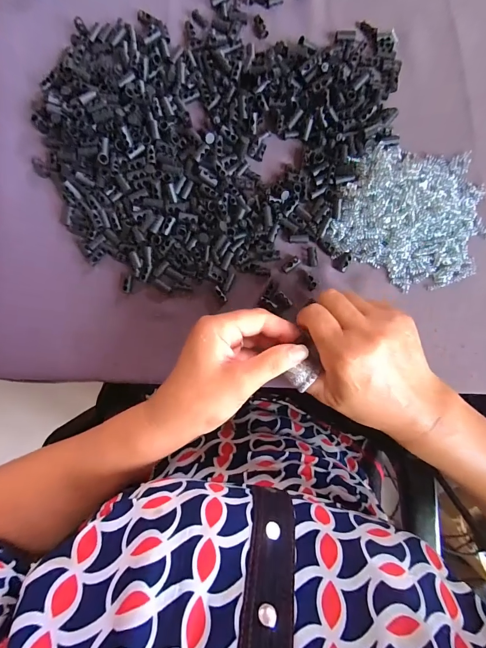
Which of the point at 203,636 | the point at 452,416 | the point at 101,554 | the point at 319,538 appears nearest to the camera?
the point at 203,636

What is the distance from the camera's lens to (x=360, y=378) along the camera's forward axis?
0.232 metres

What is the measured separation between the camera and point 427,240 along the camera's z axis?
1.006 ft

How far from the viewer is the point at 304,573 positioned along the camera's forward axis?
202mm

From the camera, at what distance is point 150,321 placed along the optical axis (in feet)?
1.098

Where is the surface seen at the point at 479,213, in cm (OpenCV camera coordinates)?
(22.4, -10.4, 31.3)

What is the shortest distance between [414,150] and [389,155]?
0.124 feet

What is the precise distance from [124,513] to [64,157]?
12.55 inches

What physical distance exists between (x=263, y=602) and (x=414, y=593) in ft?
0.306

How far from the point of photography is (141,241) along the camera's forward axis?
12.26 inches

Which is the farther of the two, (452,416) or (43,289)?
(43,289)

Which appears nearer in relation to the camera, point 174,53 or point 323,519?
point 323,519

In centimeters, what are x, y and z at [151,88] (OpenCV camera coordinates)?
(-8.6, -22.3, 31.3)

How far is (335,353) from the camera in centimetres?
23.2

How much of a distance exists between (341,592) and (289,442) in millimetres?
147

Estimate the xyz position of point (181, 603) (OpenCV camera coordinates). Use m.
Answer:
(-0.033, 0.150, 0.178)

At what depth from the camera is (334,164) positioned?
1.016 feet

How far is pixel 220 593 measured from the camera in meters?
0.187

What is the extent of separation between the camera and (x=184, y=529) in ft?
0.675

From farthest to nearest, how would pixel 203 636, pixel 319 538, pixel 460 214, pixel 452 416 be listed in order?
pixel 460 214 → pixel 452 416 → pixel 319 538 → pixel 203 636

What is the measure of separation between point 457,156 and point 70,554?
0.439 meters

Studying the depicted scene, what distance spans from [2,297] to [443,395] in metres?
0.402

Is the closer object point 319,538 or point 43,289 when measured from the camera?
point 319,538
